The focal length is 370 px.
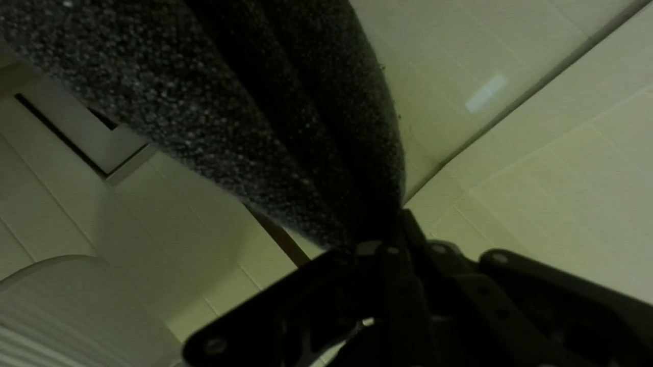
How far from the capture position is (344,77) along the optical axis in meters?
0.130

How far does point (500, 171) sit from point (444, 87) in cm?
19.6

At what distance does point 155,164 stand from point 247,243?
220 millimetres

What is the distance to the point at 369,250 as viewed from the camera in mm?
135

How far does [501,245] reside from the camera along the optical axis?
79.3 cm

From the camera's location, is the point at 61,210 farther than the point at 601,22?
Yes

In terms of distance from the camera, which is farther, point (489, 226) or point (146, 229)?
point (489, 226)

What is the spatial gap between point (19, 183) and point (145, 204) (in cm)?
21.0

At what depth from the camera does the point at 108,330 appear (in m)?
0.390

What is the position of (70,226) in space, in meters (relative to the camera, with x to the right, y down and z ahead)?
(-0.447, 0.072, 0.650)

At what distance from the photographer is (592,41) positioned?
44.0 centimetres

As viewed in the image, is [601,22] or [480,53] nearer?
[601,22]

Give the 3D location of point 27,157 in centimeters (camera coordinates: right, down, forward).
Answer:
(-52.6, -4.8, 65.6)

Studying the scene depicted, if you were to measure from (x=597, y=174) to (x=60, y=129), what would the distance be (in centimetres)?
88.9

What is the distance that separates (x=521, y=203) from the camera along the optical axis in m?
0.727

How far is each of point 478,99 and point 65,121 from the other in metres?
0.717

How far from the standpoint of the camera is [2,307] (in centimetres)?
34.8

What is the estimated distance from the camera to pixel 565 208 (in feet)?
2.146

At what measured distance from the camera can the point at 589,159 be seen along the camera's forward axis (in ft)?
1.840

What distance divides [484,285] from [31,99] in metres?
0.818

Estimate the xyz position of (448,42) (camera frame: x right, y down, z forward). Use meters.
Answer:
(0.190, -0.227, 0.593)

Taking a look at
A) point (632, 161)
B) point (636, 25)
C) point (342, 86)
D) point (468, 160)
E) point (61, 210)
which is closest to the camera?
point (342, 86)

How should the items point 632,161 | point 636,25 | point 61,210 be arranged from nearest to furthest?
point 636,25 < point 632,161 < point 61,210
